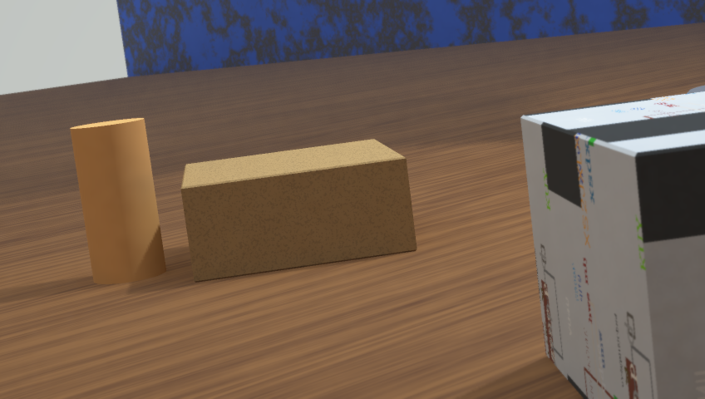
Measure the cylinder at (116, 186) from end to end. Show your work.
True span ≈ 8.0 cm
Edge pixels: (106, 121), (131, 281)
Span in the image = √((131 - 106)² + (281 - 121)²) = 162 px
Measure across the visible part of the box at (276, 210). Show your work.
True span ≈ 10.7 cm
Edge pixels: (185, 224), (409, 192)
Span in the image = √((409 - 185)² + (224 - 192)²) = 226 px
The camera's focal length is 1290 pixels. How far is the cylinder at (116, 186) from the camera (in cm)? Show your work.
Depth = focal length · true span / span in the image = 1290 · 8.0 / 162 = 63.7 cm
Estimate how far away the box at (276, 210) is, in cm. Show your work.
Depth = focal length · true span / span in the image = 1290 · 10.7 / 226 = 61.1 cm
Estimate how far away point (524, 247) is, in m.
0.60
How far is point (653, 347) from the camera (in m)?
0.28
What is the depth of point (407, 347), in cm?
44.4
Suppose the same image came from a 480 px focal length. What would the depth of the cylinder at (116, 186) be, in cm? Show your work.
Depth = focal length · true span / span in the image = 480 · 8.0 / 162 = 23.7 cm
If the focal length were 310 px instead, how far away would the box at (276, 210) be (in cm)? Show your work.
Depth = focal length · true span / span in the image = 310 · 10.7 / 226 = 14.7 cm
